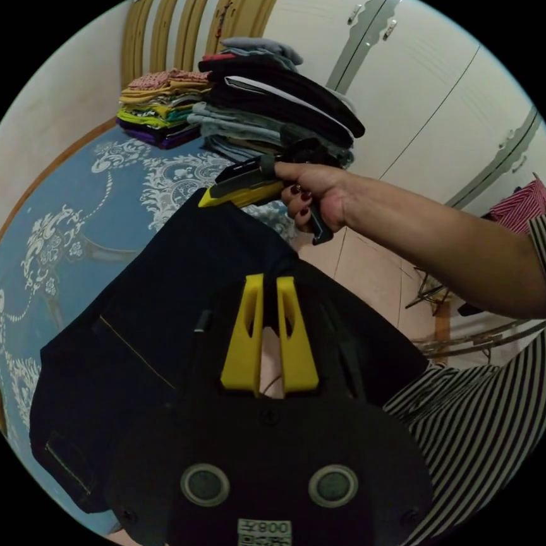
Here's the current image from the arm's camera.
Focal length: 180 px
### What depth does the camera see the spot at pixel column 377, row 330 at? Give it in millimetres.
~218 millimetres

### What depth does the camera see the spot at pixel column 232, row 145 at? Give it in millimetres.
~383 millimetres

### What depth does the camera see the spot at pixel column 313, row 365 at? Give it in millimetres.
~66 millimetres

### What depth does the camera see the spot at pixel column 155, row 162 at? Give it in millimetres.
~360 millimetres

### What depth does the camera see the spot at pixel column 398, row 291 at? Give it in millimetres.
~1105 millimetres

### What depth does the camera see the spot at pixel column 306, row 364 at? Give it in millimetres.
~66 millimetres

